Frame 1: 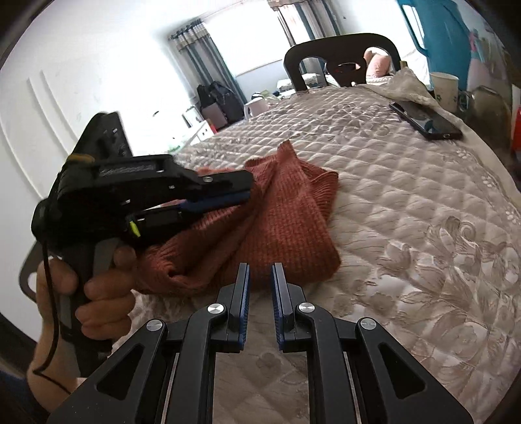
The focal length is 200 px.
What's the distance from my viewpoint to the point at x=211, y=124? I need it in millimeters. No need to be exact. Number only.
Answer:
3165
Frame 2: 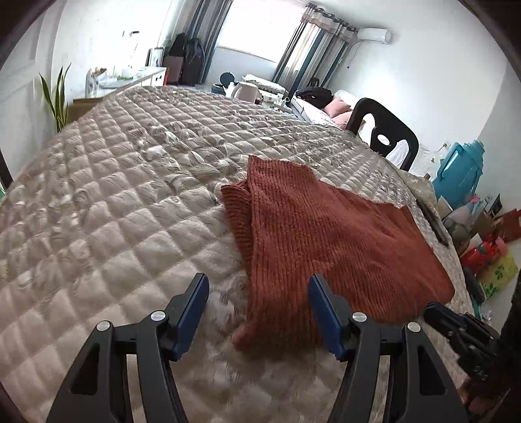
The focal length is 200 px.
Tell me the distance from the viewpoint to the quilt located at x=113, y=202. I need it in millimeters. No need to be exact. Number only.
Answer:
138
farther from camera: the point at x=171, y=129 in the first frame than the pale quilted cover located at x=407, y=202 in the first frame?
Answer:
yes
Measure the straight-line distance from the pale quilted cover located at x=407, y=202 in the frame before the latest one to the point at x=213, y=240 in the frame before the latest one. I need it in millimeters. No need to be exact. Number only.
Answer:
176
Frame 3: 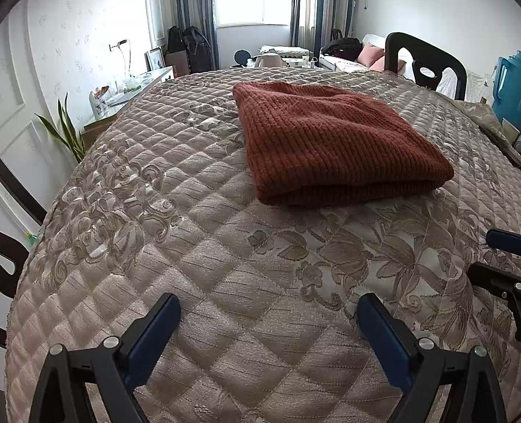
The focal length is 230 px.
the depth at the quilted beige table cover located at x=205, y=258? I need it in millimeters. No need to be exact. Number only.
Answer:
131
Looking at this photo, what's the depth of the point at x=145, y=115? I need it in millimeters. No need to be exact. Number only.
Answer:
301
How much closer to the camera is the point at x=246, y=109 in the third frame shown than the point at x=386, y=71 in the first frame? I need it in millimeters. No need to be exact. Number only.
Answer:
1331
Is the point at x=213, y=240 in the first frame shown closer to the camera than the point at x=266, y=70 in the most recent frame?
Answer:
yes
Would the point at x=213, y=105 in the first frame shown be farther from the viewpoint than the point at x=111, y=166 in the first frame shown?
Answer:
yes
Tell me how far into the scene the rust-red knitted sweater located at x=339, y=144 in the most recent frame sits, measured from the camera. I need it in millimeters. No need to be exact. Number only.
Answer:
132
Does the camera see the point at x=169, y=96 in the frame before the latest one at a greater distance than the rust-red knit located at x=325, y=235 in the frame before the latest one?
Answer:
yes
